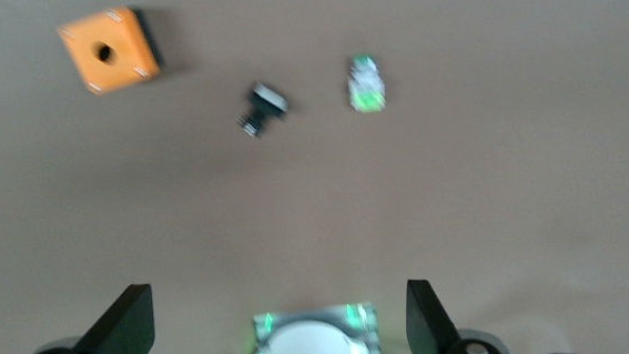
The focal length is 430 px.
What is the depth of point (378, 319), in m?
0.691
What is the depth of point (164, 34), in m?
0.529
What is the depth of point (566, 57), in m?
0.541
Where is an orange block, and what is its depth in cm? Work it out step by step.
Location: (108, 46)
Edges: (93, 15), (124, 85)
Size in the image = sqrt((124 - 93)**2 + (85 - 15)**2) = 77 px
Physical size ~ 8.1 cm
Depth = focal length * physical size / size in the image = 430 * 8.1 / 77 = 45.2 cm
